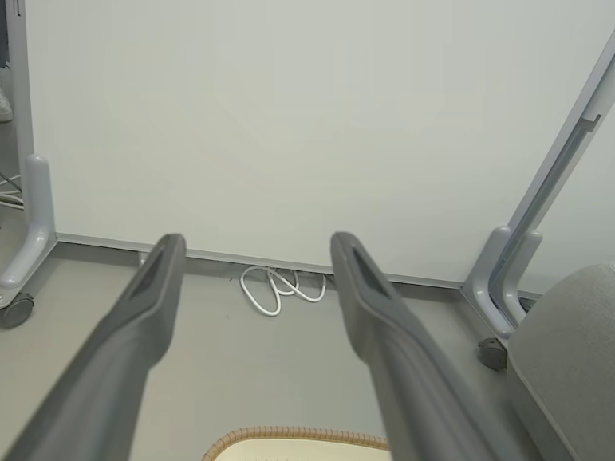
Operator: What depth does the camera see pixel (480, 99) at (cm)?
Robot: 70.8 cm
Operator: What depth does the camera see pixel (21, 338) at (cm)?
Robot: 60.3 cm
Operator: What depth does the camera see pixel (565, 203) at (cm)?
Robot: 86.0 cm
